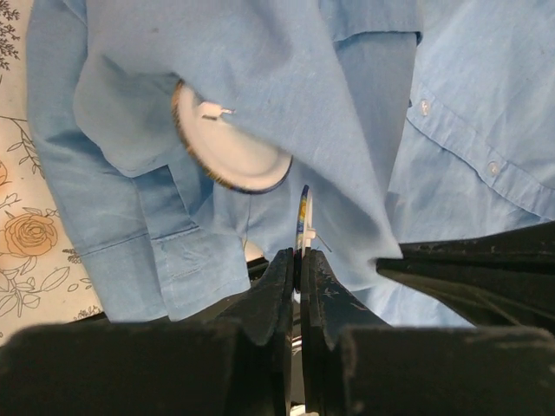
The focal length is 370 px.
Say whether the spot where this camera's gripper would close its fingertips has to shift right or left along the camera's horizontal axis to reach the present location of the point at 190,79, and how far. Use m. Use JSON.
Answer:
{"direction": "left", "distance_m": 0.039}

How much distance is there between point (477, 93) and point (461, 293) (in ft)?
0.711

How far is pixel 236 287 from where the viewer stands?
0.874 feet

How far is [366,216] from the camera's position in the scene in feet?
0.476

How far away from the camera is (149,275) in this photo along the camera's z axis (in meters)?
0.243

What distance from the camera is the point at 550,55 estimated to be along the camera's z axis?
0.295 m

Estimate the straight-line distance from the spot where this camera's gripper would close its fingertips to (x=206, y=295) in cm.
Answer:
12.2

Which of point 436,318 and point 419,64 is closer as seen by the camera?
point 419,64

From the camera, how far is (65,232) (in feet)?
0.776

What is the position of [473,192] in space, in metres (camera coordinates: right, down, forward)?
(0.164, -0.013, 0.300)

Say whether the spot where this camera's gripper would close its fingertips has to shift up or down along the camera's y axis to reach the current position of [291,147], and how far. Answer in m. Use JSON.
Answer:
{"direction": "up", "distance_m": 0.042}

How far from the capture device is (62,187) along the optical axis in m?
0.226

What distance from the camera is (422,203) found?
0.957 feet

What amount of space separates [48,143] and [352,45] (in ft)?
0.558

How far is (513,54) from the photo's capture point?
0.290 metres

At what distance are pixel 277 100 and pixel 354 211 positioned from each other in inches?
2.06

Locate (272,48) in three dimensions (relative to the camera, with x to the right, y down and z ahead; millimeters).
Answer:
(-1, -55, 130)

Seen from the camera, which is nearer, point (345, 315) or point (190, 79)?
point (345, 315)

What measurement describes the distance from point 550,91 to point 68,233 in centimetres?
38.8

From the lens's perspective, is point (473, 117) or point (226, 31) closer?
point (226, 31)

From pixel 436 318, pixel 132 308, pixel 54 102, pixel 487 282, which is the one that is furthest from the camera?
pixel 436 318

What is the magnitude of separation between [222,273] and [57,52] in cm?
15.7

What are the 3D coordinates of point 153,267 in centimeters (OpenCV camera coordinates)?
(-7.8, 3.8, 24.3)

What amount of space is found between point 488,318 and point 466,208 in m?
0.175

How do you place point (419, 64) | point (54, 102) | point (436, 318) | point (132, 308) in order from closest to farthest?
point (54, 102) < point (132, 308) < point (419, 64) < point (436, 318)

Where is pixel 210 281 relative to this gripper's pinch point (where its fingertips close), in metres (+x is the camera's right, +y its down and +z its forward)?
(-0.054, 0.028, 0.101)

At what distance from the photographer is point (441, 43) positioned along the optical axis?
0.897 feet
